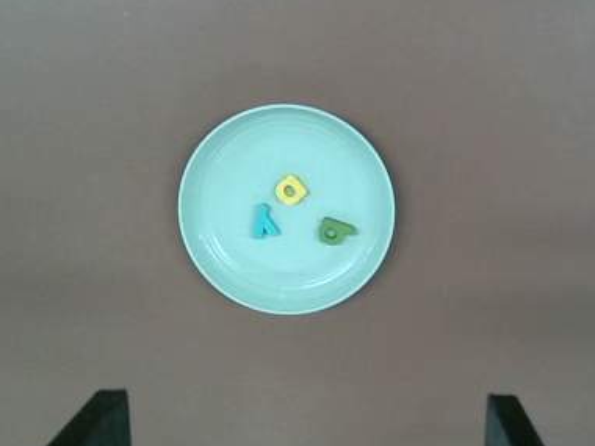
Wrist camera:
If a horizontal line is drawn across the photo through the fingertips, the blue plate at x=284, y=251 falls above it.
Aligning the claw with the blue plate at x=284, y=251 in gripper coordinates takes 5.2 centimeters left and 5.1 centimeters down.
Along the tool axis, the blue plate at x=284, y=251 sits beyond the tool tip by 41.8 centimeters.
